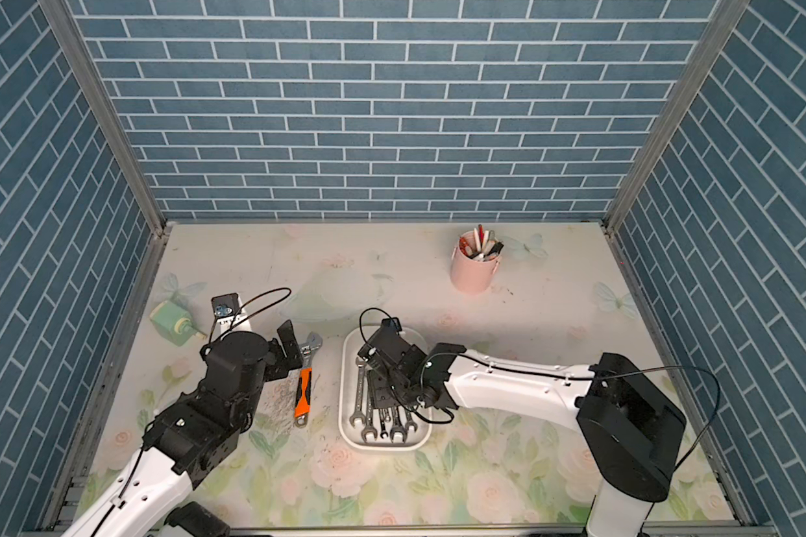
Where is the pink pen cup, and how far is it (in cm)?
(471, 273), 103.6 cm
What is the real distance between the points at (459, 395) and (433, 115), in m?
0.646
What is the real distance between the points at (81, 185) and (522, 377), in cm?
88.7
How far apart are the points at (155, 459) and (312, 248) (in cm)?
72.8
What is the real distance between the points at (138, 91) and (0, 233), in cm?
41.4
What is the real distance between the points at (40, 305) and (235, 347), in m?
0.473
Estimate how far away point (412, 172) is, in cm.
115.0
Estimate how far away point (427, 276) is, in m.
1.121
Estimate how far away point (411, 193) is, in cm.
120.1
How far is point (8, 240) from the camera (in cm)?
74.6
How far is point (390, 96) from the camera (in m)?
0.998
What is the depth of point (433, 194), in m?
1.204
